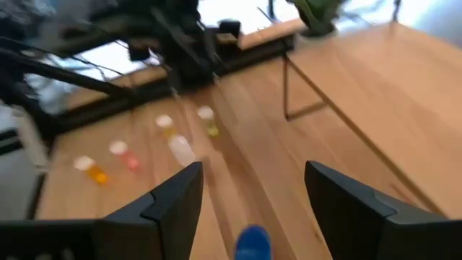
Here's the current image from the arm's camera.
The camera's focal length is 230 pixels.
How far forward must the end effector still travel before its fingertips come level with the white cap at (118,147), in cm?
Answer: Roughly 29.2 cm
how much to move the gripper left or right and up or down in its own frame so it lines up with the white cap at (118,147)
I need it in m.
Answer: 0.227 m to the left, then 0.124 m down
